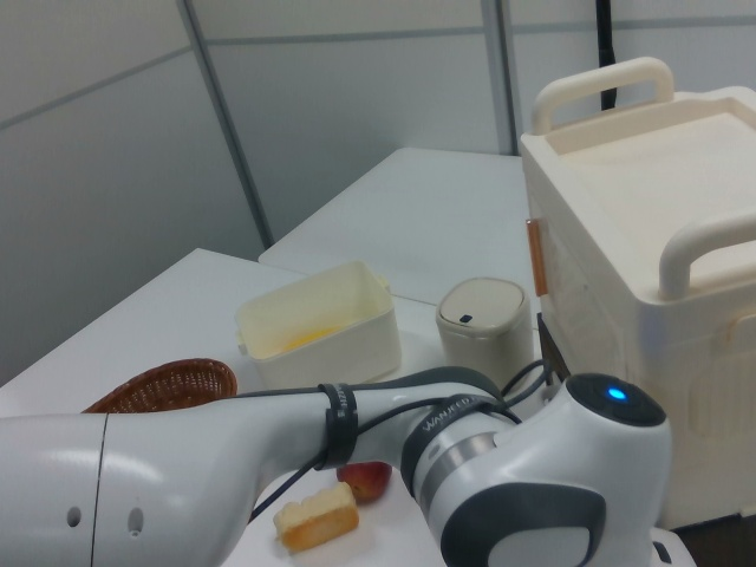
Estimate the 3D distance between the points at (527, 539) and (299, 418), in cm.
17.7
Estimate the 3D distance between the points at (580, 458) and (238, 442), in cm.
22.3
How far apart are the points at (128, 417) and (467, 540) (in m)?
0.227
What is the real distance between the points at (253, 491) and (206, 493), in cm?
5.0
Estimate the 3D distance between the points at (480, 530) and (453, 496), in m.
0.028
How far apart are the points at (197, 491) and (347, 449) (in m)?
0.166
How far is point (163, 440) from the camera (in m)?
0.414
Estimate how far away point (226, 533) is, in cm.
41.9
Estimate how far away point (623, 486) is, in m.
0.481
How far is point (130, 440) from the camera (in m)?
0.407
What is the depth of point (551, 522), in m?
0.458
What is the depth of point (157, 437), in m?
0.414
